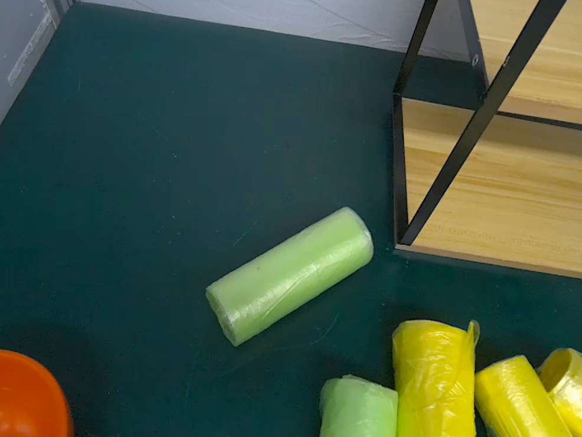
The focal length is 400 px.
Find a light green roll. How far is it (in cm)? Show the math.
Position in the image: (299, 269)
Opposite edges: (217, 318), (367, 229)
Size in pixels = sqrt((367 - 217)^2 + (318 - 229)^2) = 174 px
Actual size: about 13.6 cm
Distance = focal length * actual size / size in pixels = 400 * 13.6 / 174 = 31.3 cm
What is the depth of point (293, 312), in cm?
33.6
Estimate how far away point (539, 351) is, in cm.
34.3
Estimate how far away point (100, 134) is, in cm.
40.7
